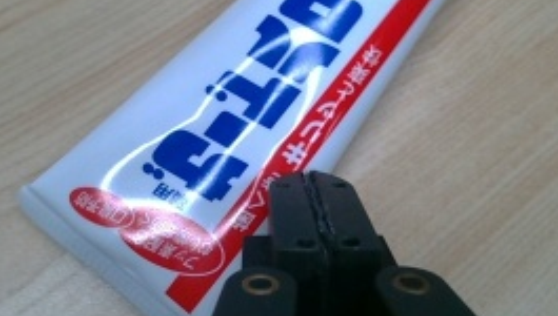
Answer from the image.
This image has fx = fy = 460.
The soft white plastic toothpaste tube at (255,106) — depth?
12.4 centimetres
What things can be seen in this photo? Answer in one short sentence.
A white tube with blue and red printing lies on a wooden surface, with a black gripper in front of it.
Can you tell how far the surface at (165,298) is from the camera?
10.6 centimetres
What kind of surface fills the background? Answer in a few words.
A light wood-grain surface
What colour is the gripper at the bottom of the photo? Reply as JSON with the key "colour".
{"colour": "black"}
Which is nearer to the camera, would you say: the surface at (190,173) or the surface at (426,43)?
The surface at (190,173)
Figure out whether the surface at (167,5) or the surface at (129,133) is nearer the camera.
The surface at (129,133)
